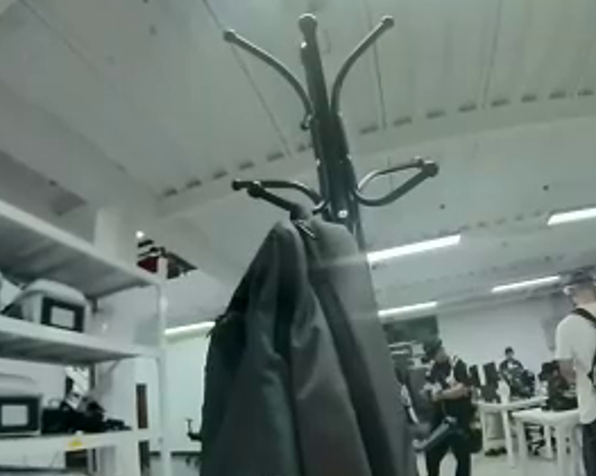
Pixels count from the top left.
Please compare the point at (318, 352) and the point at (10, 323) and say which is nearer to the camera.
=> point at (318, 352)
Please compare the point at (488, 440) and the point at (264, 69) and say which is nearer to the camera.
=> point at (264, 69)
Please compare the point at (458, 98) and the point at (191, 391) and say which is nearer to the camera.
=> point at (458, 98)
Checking: how far is the point at (91, 123) from the point at (264, 69), in m? Leave out the unit.
=> 1.14
Depth of the point at (91, 123) from the viewer, in m? Leave out the unit.
=> 2.02
Length of the straight line joining the point at (488, 440) and the point at (318, 352), in m? Leave out the unit.
=> 5.03
